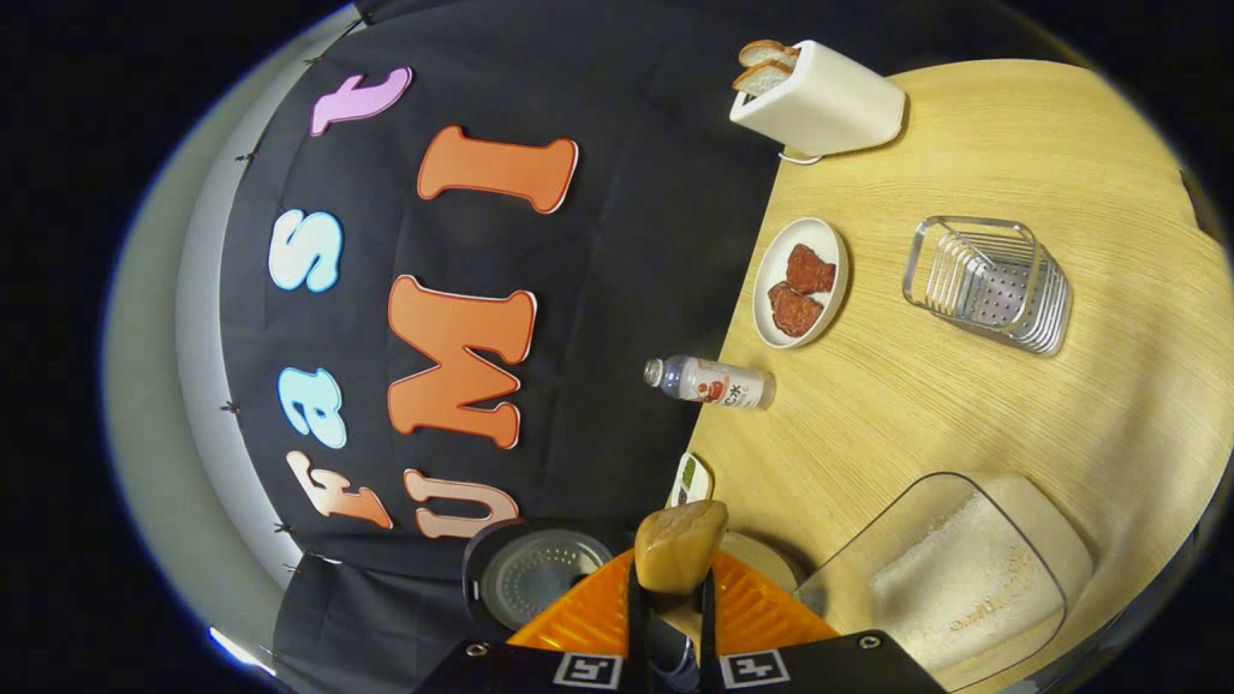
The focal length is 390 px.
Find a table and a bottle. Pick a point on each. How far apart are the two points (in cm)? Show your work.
Table: at (952, 419), depth ≈ 26.1 cm
Bottle: at (711, 383), depth ≈ 51.9 cm
Difference in the image plane ≈ 18.5 cm
Depth difference = 51.9 - 26.1 = 25.8 cm
Straight-line distance = √(difference in the image plane² + depth difference²) = √(18.5² + 25.8²) = 31.7 cm
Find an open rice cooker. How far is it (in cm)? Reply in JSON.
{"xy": [531, 569], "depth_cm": 41.1}
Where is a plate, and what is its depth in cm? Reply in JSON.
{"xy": [802, 281], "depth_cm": 50.6}
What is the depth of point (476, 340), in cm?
66.6
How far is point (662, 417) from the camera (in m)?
0.831
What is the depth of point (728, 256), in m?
0.714
